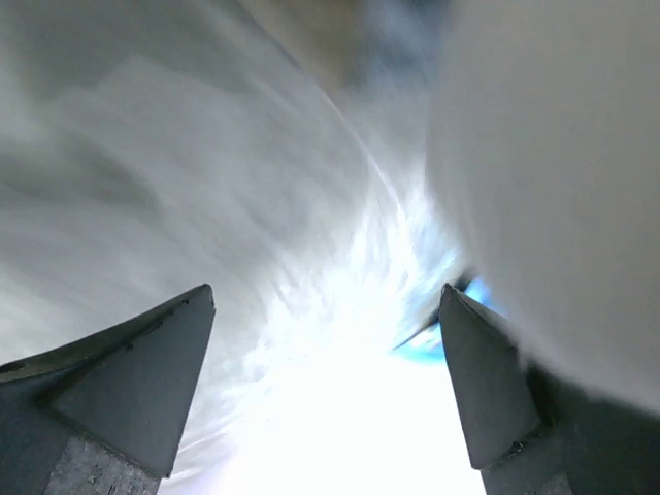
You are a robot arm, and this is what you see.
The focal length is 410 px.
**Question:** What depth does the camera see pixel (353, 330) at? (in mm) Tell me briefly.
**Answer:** It's 373 mm away.

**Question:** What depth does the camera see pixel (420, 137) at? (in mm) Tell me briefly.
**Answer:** It's 216 mm away.

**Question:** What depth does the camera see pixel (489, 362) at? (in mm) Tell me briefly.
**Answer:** It's 100 mm away.

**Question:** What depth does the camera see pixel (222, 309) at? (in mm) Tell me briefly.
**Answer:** It's 219 mm away.

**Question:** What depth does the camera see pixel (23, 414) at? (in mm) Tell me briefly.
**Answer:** It's 62 mm away.

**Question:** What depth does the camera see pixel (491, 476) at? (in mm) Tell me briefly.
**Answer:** It's 99 mm away.

